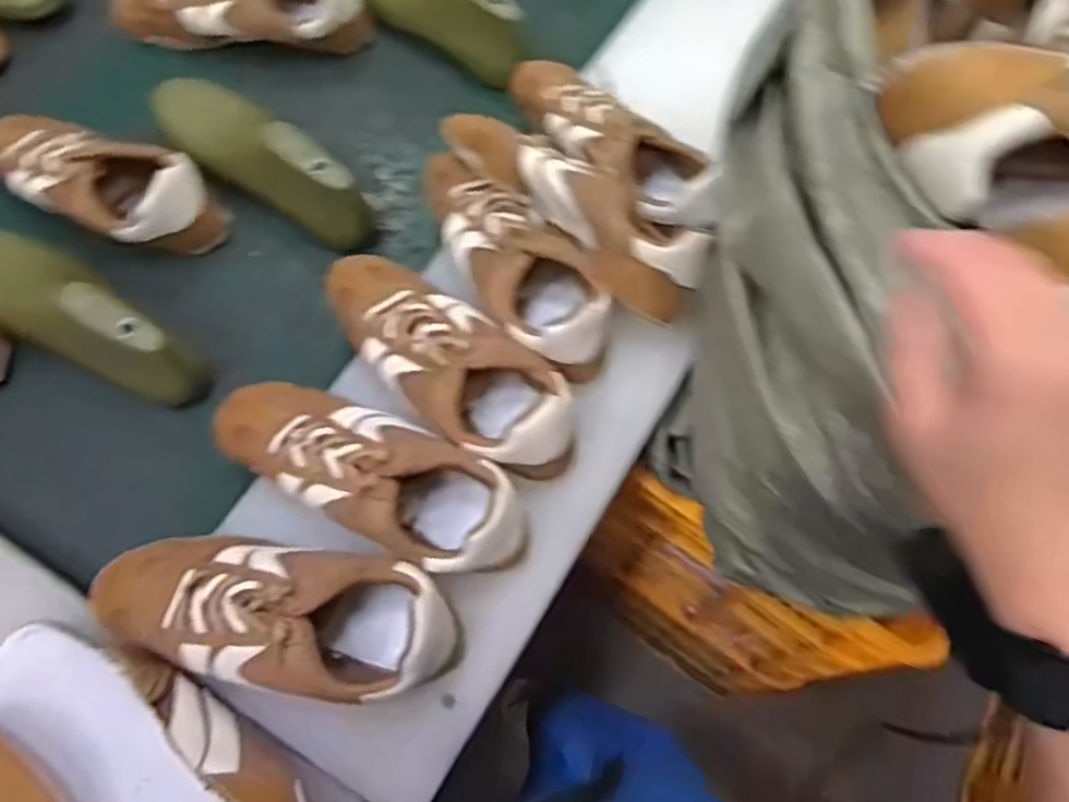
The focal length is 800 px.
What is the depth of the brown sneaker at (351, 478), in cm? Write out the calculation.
Opposite edges: (220, 404), (523, 552)
Real span parallel to the image plane: about 25.2 cm
Span in the image = sqrt((523 - 220)^2 + (552 - 404)^2) = 337 px
Depth = focal length * real span / span in the image = 800 * 25.2 / 337 = 59.8 cm
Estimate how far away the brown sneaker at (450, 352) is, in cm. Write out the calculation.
Opposite edges: (325, 275), (572, 455)
Real span parallel to the image plane: about 24.5 cm
Span in the image = sqrt((572 - 325)^2 + (455 - 275)^2) = 306 px
Depth = focal length * real span / span in the image = 800 * 24.5 / 306 = 64.1 cm
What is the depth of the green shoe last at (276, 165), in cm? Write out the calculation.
Opposite edges: (155, 87), (376, 230)
Real span parallel to the image plane: about 25.3 cm
Span in the image = sqrt((376 - 155)^2 + (230 - 87)^2) = 263 px
Depth = focal length * real span / span in the image = 800 * 25.3 / 263 = 77.0 cm
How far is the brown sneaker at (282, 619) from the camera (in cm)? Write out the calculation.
Opposite edges: (89, 593), (459, 642)
Real span parallel to the image plane: about 25.4 cm
Span in the image = sqrt((459 - 89)^2 + (642 - 593)^2) = 373 px
Depth = focal length * real span / span in the image = 800 * 25.4 / 373 = 54.5 cm
